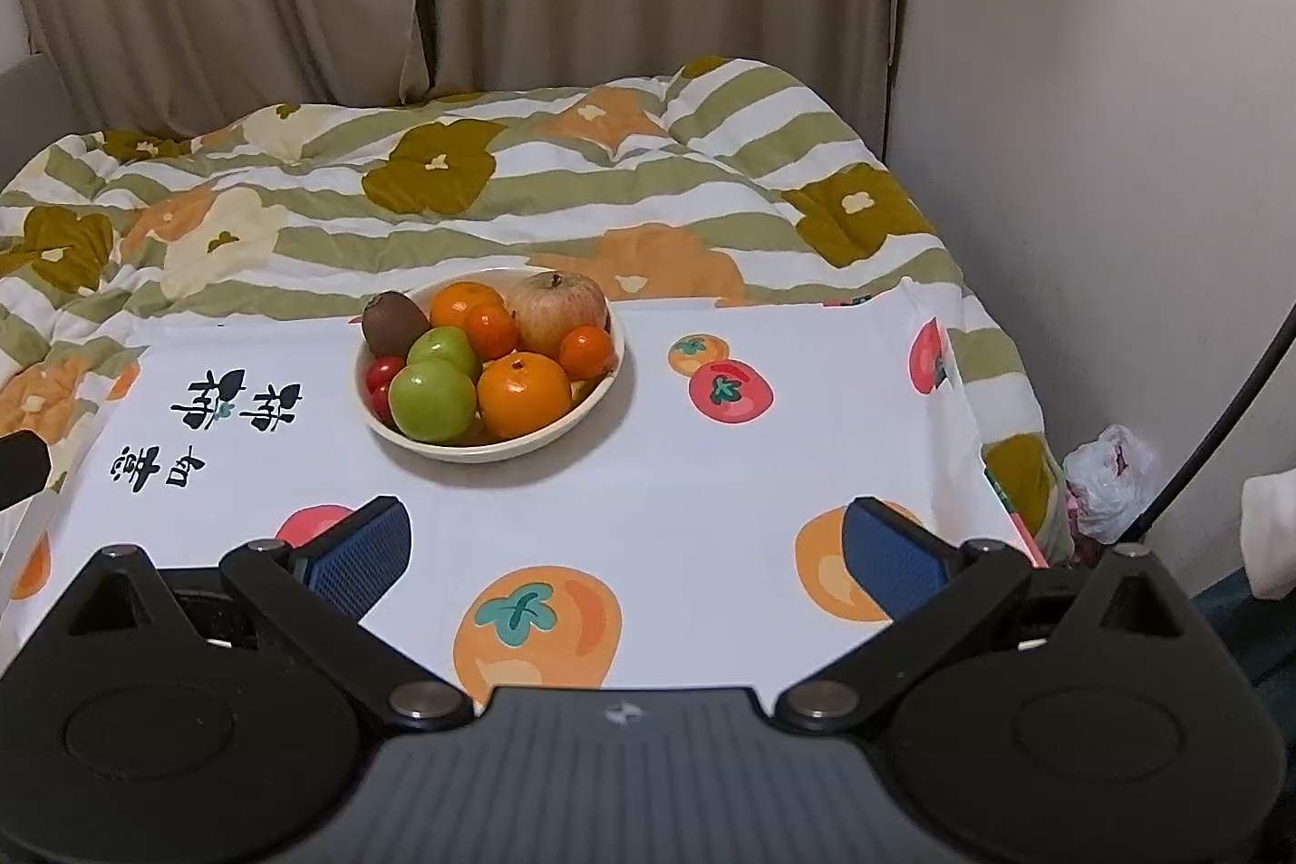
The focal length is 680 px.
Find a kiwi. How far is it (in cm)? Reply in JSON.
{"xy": [395, 323], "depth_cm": 47.4}
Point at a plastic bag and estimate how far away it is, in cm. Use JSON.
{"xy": [1110, 474], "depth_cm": 68.4}
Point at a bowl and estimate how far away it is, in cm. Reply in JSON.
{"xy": [456, 454], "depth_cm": 40.4}
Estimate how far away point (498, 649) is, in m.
0.34
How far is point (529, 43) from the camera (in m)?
1.39
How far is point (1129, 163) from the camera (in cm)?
67.5
